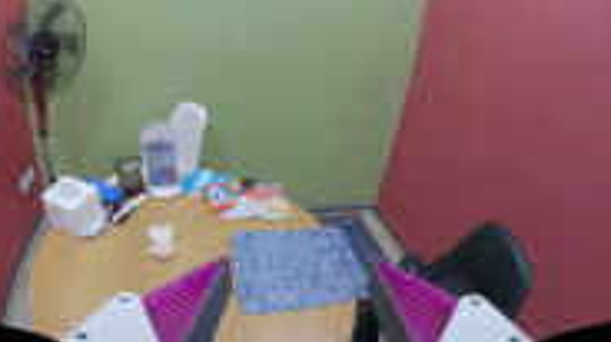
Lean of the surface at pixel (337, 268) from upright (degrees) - 89 degrees
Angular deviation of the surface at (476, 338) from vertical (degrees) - 66 degrees
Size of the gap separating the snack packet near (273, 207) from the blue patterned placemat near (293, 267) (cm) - 6.8 cm
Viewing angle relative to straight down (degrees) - 63 degrees
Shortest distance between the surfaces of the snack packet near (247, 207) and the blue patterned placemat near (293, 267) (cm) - 8.0 cm
